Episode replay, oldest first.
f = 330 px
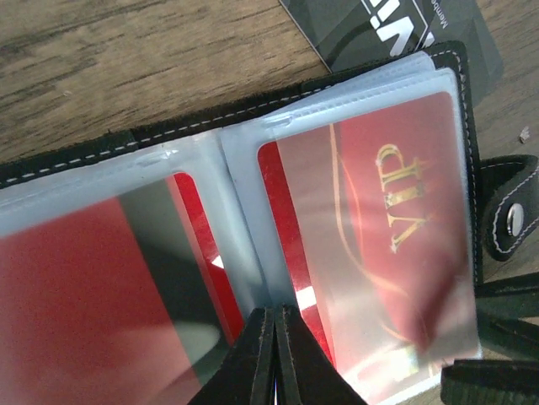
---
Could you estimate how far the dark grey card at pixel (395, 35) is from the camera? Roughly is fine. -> 95 millimetres
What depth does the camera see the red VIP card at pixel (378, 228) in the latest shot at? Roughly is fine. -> 89 millimetres
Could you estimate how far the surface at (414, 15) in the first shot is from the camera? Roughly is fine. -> 96 millimetres
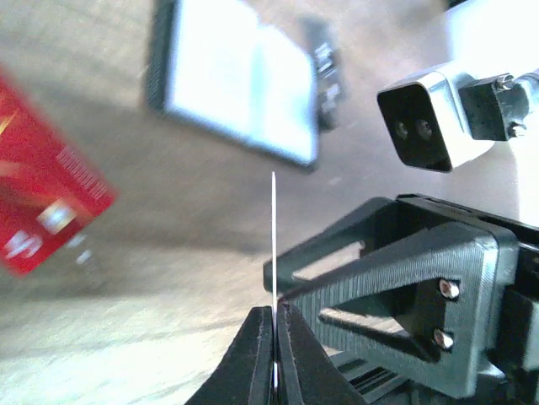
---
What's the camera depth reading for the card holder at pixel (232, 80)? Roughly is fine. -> 232 millimetres
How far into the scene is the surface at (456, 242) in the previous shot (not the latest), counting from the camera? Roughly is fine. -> 97 millimetres
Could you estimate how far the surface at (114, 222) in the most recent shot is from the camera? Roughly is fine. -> 172 millimetres
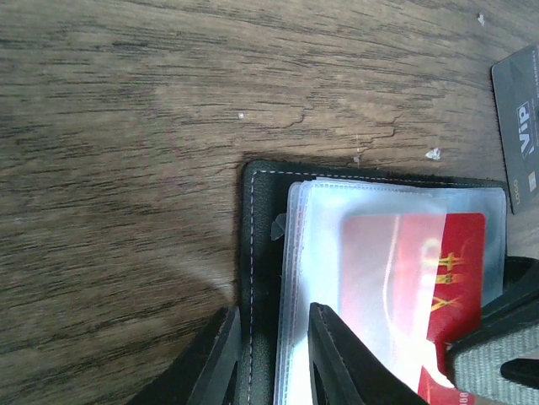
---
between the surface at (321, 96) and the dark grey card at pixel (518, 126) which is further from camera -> the dark grey card at pixel (518, 126)
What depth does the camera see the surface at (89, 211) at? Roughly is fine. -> 77 millimetres
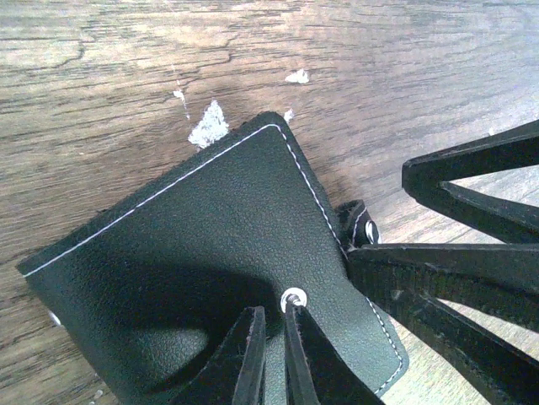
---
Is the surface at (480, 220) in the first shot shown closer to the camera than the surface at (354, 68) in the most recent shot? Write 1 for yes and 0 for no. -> 1
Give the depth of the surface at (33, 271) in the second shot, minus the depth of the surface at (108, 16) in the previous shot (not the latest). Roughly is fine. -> 68 millimetres
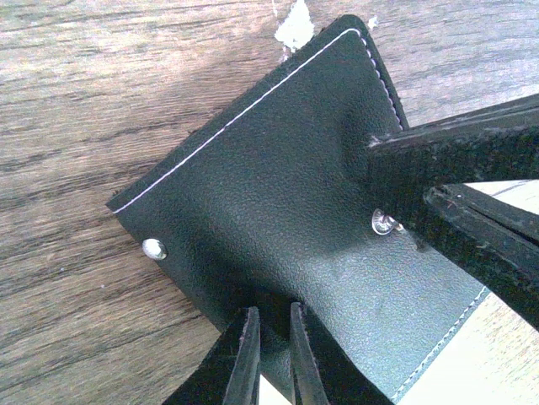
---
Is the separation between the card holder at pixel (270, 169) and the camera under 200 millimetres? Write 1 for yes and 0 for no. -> 1
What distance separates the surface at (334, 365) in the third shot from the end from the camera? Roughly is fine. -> 63 millimetres
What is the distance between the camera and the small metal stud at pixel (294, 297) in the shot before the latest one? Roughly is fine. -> 99 millimetres
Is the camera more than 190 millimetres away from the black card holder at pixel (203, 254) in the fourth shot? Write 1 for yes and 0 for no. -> 0
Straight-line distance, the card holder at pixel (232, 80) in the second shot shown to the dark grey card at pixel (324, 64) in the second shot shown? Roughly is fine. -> 153 millimetres
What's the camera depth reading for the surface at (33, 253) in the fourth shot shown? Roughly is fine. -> 84 millimetres
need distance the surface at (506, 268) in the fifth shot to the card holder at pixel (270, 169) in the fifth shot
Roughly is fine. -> 56 millimetres
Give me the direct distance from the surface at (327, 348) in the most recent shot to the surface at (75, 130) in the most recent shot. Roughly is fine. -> 78 millimetres
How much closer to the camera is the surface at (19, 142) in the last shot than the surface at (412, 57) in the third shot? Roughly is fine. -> 57 millimetres
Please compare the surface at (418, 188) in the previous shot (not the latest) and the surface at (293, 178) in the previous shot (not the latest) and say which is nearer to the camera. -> the surface at (293, 178) in the previous shot (not the latest)
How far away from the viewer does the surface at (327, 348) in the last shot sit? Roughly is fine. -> 67 millimetres
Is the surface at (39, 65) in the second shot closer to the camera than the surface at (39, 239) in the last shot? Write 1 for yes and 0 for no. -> 0
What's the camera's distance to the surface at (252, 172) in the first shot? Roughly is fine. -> 77 millimetres
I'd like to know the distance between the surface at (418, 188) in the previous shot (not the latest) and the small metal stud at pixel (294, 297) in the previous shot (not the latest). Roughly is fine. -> 69 millimetres
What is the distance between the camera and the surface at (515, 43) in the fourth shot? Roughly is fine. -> 214 millimetres
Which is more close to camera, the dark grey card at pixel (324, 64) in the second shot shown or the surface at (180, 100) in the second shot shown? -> the surface at (180, 100) in the second shot shown
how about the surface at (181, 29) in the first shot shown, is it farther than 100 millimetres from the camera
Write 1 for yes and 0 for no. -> 0
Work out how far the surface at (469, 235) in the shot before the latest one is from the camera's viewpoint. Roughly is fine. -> 185 millimetres
